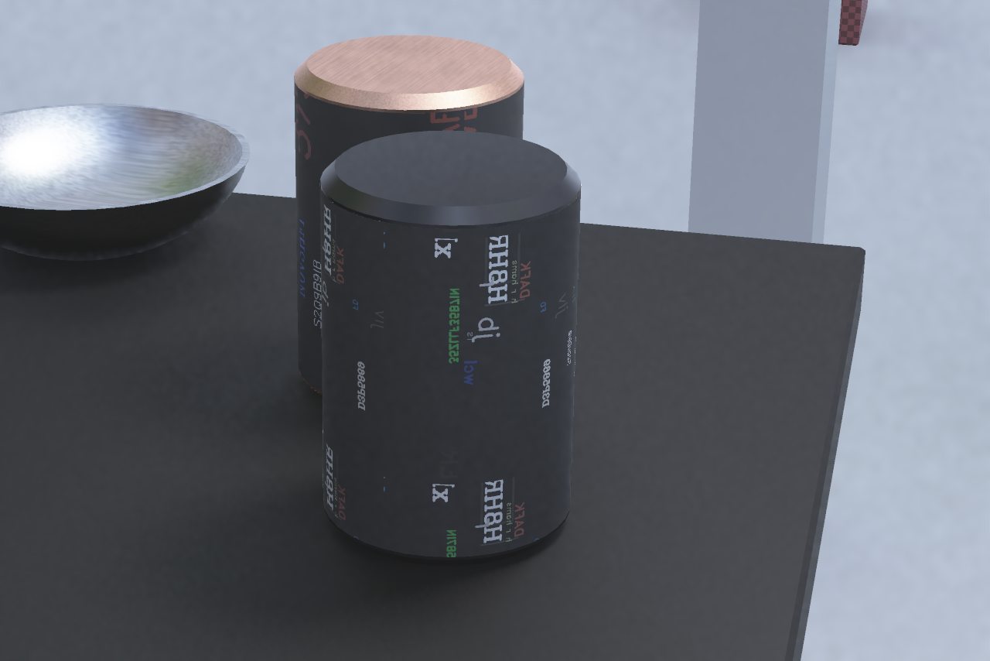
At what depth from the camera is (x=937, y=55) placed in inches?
147.83

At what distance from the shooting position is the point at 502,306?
66.9 cm

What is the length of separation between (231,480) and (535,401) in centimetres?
11.5

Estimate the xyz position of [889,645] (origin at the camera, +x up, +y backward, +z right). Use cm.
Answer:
(-27.0, -208.6, 33.9)

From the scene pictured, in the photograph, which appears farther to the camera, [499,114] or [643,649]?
[499,114]

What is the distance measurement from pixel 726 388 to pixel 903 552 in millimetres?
1466

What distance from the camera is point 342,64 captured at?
0.78 metres

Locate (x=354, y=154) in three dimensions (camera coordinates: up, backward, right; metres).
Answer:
(0.050, -0.697, -0.040)

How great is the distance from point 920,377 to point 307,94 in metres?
1.92

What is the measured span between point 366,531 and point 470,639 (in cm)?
5.6

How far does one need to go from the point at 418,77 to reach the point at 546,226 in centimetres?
11.9

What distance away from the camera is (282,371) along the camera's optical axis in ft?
2.71

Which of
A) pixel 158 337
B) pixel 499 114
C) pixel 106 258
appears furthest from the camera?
pixel 106 258

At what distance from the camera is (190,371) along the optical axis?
2.708 feet

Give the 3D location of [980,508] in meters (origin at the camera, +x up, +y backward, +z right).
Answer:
(-0.171, -2.328, 0.465)

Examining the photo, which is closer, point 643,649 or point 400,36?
point 643,649

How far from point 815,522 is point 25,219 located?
31.8 centimetres

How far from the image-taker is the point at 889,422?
250.4 centimetres

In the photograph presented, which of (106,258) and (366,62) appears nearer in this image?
(366,62)

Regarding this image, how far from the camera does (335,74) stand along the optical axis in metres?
0.77

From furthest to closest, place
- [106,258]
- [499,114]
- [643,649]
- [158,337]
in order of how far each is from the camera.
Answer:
[106,258] > [158,337] > [499,114] > [643,649]

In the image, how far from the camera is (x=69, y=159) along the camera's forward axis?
0.98m

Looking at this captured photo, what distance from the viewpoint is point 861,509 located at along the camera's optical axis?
7.616 feet
